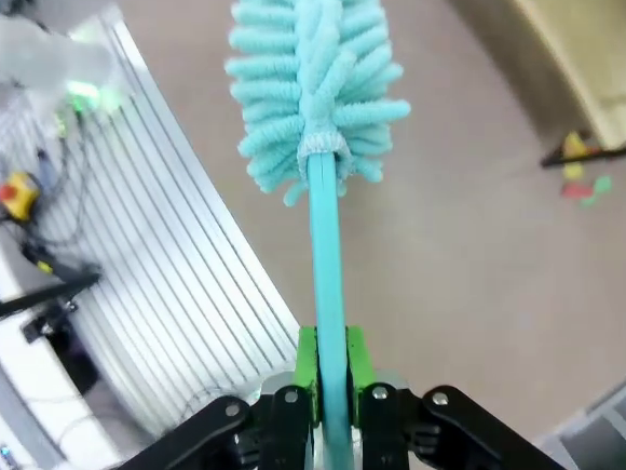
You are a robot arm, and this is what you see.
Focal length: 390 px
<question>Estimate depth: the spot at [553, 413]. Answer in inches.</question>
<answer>approx. 19.4 inches</answer>
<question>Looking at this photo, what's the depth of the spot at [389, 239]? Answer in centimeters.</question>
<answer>approx. 49.4 centimeters</answer>
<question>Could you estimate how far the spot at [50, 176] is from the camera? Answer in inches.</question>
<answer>approx. 27.2 inches</answer>
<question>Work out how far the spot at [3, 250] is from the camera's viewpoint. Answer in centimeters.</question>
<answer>approx. 64.2 centimeters</answer>
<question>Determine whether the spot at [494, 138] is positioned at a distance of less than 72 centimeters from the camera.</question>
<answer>yes</answer>
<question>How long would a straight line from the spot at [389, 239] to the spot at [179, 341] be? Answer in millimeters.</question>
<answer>approx. 456 millimeters</answer>
